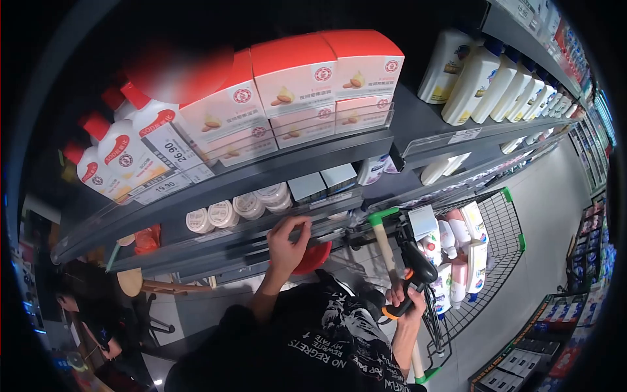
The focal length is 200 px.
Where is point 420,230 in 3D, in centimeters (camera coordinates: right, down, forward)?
(28.3, 8.3, 47.5)

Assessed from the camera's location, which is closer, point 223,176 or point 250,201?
point 223,176

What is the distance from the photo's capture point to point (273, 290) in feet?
1.167

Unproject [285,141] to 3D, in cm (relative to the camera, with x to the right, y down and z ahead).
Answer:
(-3.2, -6.3, 21.8)

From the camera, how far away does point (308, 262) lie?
1.156 meters

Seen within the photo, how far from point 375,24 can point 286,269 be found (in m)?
0.639

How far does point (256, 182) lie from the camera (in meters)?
0.231

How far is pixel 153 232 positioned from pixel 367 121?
0.590m

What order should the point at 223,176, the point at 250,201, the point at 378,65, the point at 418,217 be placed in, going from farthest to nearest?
1. the point at 418,217
2. the point at 250,201
3. the point at 223,176
4. the point at 378,65

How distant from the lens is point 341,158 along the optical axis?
239 mm

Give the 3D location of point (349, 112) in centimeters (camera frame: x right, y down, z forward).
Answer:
(3.8, -9.4, 20.2)

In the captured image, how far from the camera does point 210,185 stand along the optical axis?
0.223 m

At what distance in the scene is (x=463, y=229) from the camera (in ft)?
2.100

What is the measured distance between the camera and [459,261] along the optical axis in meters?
0.633

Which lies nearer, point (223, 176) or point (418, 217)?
point (223, 176)

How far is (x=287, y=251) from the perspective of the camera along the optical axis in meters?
0.348

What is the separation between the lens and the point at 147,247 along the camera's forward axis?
39.4 centimetres

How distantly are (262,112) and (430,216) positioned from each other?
1.584ft

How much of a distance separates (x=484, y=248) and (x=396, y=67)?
76.8cm

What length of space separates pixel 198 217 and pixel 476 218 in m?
0.968

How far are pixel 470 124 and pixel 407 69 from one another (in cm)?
21.0

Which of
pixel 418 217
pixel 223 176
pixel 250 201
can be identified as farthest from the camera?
pixel 418 217
